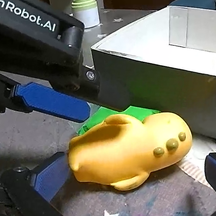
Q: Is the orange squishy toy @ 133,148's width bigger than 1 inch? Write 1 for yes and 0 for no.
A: 1
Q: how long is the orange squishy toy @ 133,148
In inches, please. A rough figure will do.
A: Estimated 3 inches.
